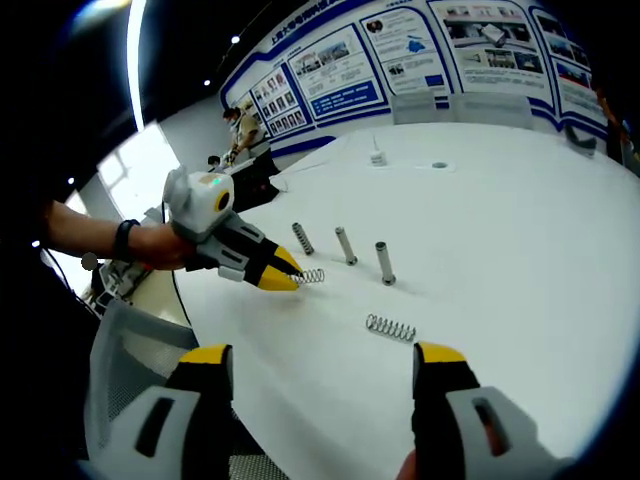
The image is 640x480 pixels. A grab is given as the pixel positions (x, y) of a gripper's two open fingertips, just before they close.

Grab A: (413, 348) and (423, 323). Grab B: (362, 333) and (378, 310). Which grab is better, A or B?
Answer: B

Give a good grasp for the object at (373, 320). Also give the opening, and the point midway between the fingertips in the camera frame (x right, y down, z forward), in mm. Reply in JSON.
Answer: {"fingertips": [[356, 320], [429, 338]], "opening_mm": 80, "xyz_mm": [68, 82, 191]}

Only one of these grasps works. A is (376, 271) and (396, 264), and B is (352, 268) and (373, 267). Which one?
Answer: A

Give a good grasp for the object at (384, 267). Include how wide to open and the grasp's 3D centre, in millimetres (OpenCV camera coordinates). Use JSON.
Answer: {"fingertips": [[374, 265], [396, 264]], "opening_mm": 25, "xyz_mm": [69, 20, 228]}

